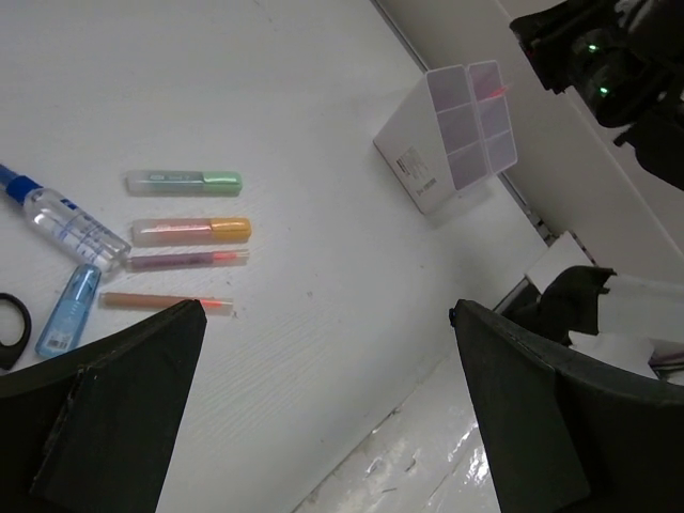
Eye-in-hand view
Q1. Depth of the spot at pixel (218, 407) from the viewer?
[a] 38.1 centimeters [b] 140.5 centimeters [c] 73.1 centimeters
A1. a

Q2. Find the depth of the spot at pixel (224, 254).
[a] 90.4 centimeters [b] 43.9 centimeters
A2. b

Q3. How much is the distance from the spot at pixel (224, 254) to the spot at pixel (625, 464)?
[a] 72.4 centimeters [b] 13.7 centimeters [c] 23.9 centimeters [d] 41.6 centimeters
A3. d

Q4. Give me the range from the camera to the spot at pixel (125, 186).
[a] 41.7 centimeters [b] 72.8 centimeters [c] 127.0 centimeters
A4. a

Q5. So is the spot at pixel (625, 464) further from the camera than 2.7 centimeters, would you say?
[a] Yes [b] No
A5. a

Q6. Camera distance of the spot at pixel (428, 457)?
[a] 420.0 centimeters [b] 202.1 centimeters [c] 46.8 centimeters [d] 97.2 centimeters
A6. c

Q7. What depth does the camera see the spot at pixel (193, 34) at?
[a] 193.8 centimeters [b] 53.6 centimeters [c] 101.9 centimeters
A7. b

